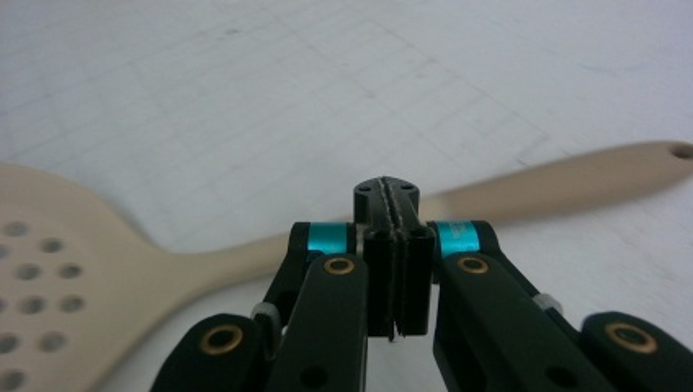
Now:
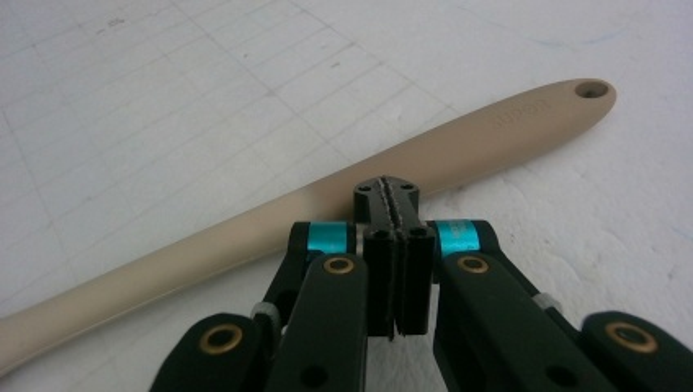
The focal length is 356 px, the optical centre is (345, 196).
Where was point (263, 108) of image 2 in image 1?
[366, 106]
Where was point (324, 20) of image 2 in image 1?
[407, 39]
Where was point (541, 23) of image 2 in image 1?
[588, 52]
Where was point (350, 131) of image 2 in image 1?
[438, 128]
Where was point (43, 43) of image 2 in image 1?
[175, 45]
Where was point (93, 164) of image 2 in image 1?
[234, 141]
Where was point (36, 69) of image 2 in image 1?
[174, 66]
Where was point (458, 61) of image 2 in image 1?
[520, 79]
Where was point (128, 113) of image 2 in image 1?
[255, 104]
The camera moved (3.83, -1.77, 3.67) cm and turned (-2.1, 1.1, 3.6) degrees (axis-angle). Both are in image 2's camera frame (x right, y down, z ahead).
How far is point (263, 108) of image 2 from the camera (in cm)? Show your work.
In image 1: (366, 106)
Lens distortion: small
Without the rotation = (366, 106) rotated by (2.1, -1.1, -3.6) degrees = (353, 91)
Parallax in x = 353 - 263 = 90 px
Pixels from centre = 353 - 345 = 8 px
Depth = (focal length * move right - pixels from centre * move ahead) / parallax = (356 * 3.83 - 8 * 3.67) / 90 = (1363.48 - 29.36) / 90 = 1334.12 / 90 = 14.8 cm
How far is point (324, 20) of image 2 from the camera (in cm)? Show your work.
In image 1: (407, 39)
Lens distortion: small
Without the rotation = (407, 39) rotated by (2.1, -1.1, -3.6) degrees = (390, 20)
Parallax in x = 390 - 324 = 66 px
Pixels from centre = 390 - 345 = 45 px
Depth = (focal length * move right - pixels from centre * move ahead) / parallax = (356 * 3.83 - 45 * 3.67) / 66 = (1363.48 - 165.15) / 66 = 1198.33 / 66 = 18.2 cm
